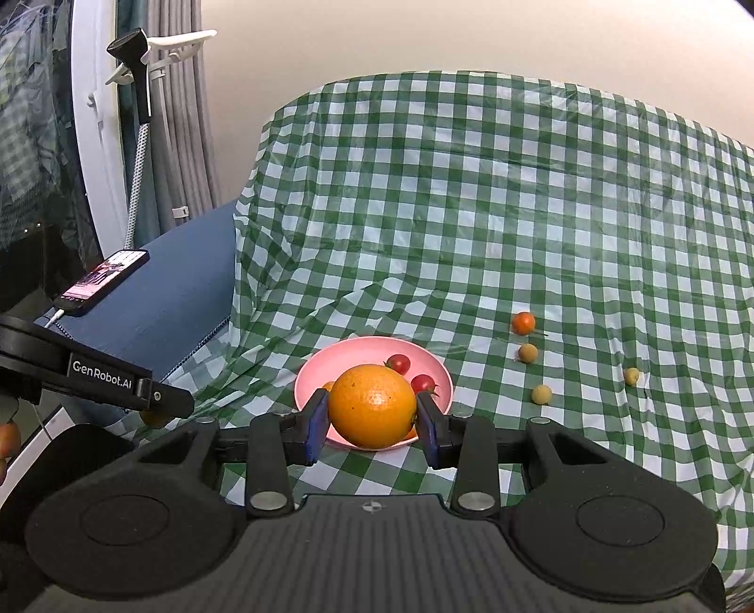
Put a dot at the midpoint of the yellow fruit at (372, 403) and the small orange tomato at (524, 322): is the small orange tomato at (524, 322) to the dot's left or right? Right.
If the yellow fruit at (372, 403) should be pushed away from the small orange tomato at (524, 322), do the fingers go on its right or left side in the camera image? Right.
